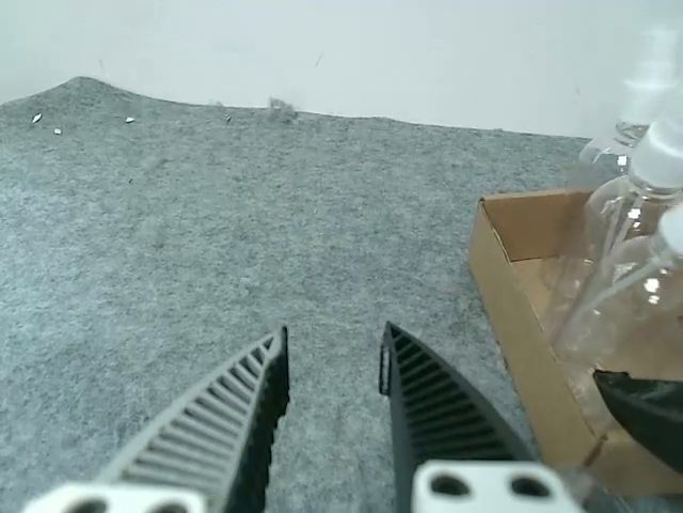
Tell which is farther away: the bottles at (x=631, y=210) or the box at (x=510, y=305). the box
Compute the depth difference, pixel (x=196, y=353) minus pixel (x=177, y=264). about -0.056 meters
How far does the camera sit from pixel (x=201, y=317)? about 0.284 meters
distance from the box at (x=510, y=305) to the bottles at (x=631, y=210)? about 0.075 meters
